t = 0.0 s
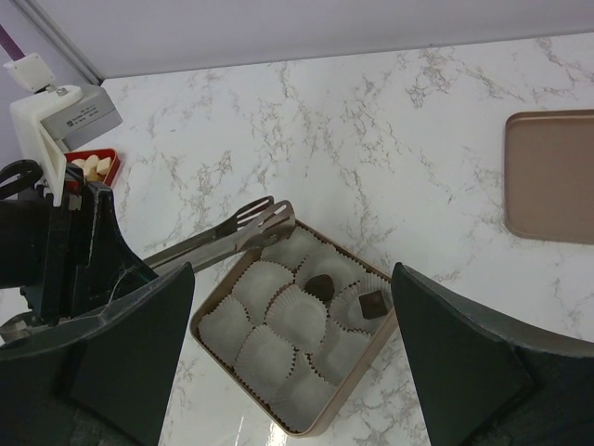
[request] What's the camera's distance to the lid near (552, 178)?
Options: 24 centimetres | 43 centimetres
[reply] 43 centimetres
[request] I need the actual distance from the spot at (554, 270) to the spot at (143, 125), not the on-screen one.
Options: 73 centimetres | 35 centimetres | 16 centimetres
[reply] 73 centimetres
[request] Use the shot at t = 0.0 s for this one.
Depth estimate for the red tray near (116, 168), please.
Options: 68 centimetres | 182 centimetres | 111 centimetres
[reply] 68 centimetres
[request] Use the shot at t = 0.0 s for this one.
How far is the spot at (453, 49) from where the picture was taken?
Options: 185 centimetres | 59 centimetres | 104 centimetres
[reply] 59 centimetres
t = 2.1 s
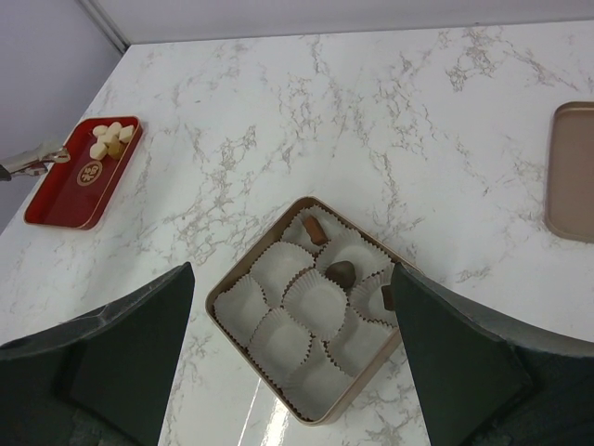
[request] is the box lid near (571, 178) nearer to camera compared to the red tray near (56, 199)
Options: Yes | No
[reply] Yes
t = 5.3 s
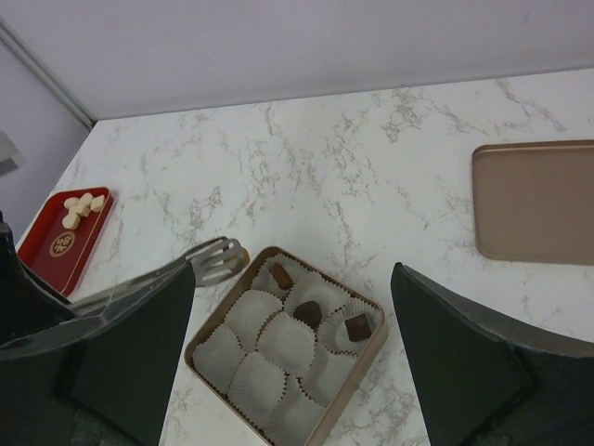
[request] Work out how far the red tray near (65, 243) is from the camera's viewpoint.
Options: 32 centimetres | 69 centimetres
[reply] 69 centimetres
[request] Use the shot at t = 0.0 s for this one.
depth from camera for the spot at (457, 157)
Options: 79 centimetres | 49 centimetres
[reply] 49 centimetres
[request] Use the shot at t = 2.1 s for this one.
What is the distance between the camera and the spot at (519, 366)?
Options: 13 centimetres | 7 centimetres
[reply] 7 centimetres
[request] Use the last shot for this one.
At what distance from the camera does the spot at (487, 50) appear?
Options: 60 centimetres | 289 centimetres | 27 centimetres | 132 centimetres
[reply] 60 centimetres
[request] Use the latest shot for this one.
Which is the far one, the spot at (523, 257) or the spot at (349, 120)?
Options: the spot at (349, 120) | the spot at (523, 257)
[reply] the spot at (349, 120)
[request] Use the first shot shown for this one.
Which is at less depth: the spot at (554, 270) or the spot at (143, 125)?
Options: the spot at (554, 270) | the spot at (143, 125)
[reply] the spot at (554, 270)
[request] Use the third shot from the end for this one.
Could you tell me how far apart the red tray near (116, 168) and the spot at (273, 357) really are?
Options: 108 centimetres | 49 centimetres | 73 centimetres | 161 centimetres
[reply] 49 centimetres
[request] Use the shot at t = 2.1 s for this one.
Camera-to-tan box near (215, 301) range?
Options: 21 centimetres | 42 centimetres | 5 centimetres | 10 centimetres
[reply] 42 centimetres
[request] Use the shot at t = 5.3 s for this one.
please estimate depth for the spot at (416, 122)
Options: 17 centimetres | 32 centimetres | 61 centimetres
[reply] 61 centimetres
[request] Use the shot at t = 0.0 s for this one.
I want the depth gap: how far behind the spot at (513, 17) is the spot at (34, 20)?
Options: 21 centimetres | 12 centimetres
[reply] 21 centimetres
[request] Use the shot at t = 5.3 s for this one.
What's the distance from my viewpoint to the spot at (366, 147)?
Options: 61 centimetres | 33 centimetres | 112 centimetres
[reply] 61 centimetres
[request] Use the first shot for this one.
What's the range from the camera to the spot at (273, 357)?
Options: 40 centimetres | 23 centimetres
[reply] 40 centimetres
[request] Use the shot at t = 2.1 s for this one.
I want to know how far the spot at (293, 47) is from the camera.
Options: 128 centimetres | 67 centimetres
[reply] 67 centimetres
